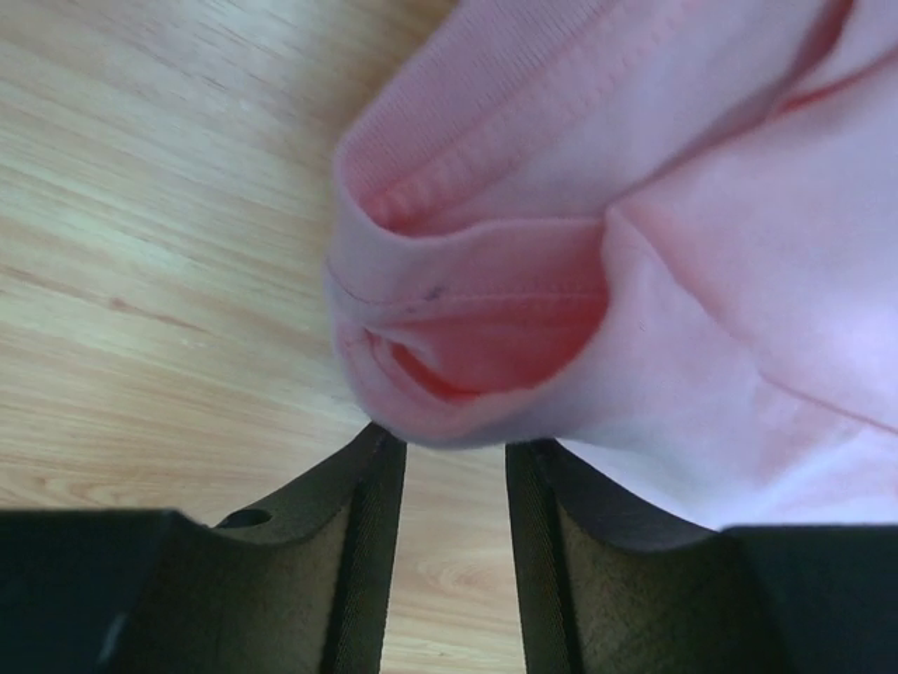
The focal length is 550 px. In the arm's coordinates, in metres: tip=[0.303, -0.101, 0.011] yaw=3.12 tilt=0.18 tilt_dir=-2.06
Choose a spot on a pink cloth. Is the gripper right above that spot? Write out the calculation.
Pink cloth: pixel (615, 238)
Going straight down, the gripper lands at: (454, 416)
Offset right in the picture ≈ 0.033 m
Offset up in the picture ≈ 0.057 m
Picture right, in the arm's axes = (cos(yaw), sin(yaw)) = (cos(3.12), sin(3.12)) = (-1.000, 0.022)
Picture up, in the arm's axes = (-sin(yaw), cos(yaw)) = (-0.022, -1.000)
Move = offset right × picture right + offset up × picture up = 0.033 × (-1.000, 0.022) + 0.057 × (-0.022, -1.000) = (-0.034, -0.056) m
Goal = tip + move = (0.303, -0.101) + (-0.034, -0.056) = (0.269, -0.157) m
Length of the move = √((-0.034)² + (-0.056)²) = 0.066 m
Lined up (within 0.02 m)? 0.066 ≥ 0.02, so no
